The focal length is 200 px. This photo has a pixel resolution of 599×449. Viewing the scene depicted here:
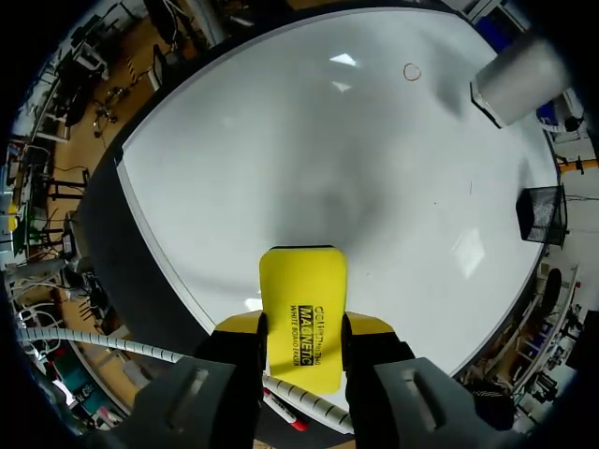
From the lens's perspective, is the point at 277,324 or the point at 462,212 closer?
the point at 277,324

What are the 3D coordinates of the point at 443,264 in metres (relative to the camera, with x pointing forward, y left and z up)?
(0.178, -0.154, -0.039)

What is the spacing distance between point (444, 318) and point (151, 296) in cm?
36.2

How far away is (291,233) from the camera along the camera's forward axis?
0.572 feet

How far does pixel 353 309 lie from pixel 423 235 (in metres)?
0.103

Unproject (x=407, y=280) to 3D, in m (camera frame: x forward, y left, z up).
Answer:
(0.178, -0.106, -0.052)

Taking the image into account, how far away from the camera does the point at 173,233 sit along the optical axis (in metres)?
0.173

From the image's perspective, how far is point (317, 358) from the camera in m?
0.095

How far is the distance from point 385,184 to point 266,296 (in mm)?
144

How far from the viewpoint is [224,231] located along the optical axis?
0.174m

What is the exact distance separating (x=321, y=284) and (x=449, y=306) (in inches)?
7.97

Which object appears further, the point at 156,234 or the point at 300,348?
the point at 156,234

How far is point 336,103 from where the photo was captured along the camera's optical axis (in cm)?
16.7

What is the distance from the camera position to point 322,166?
171 millimetres

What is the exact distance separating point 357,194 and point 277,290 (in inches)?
4.57

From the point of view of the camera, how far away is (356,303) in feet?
0.587

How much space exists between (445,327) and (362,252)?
16.7cm

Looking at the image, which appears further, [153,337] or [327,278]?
[153,337]

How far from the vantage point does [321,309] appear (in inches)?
3.78

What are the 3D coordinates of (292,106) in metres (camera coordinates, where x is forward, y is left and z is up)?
(0.167, 0.012, 0.121)

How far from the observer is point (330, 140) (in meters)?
0.170
